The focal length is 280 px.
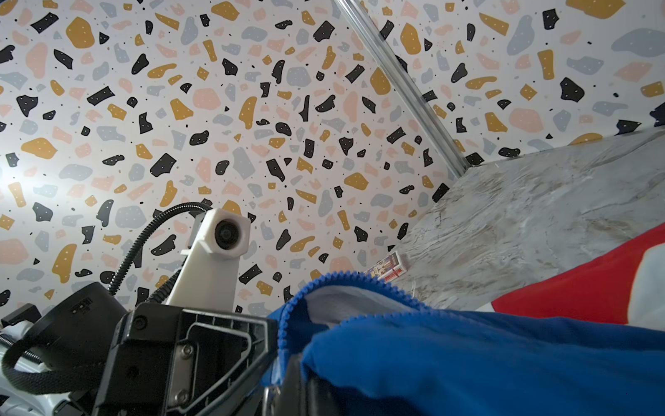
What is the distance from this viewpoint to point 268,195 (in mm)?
668

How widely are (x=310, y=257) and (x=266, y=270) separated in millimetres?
111

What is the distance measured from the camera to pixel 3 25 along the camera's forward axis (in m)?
0.530

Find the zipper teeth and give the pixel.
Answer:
(287, 307)

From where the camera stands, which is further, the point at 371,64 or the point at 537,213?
the point at 371,64

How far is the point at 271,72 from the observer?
686 mm

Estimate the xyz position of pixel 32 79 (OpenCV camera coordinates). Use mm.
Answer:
(-639, -256, 540)

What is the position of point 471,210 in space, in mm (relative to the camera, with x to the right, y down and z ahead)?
(265, 5, 574)

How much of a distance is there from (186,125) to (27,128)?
1.033 feet

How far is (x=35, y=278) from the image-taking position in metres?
0.515

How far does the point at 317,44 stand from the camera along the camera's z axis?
2.351ft

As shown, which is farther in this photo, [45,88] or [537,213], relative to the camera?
[45,88]

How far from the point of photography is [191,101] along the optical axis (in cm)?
63.2

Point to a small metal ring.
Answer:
(265, 412)

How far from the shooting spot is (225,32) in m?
0.660

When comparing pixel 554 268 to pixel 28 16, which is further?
pixel 28 16

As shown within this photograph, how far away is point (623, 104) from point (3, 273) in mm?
1128

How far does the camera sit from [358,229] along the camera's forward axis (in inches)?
28.57

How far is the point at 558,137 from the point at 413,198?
30.6cm
